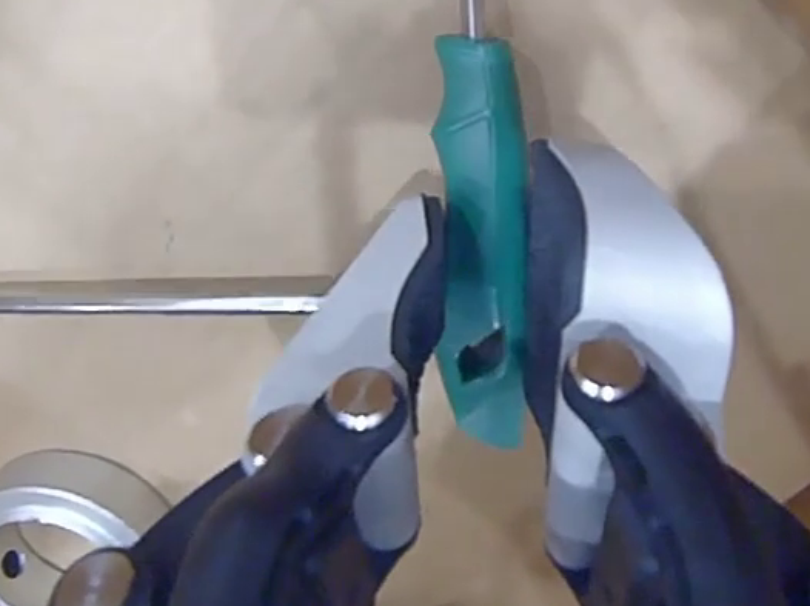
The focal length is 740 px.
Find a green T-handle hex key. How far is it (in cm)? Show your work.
Pixel: (478, 134)
Edges: (445, 198), (526, 196)
Size in the image = √((526 - 445)² + (198 - 196)²) = 81 px
Physical size ≈ 1.3 cm
Distance from the camera = focal length × physical size / size in the image = 740 × 1.3 / 81 = 11.9 cm
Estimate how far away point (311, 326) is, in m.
0.101
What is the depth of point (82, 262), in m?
0.148
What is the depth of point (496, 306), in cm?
12.8
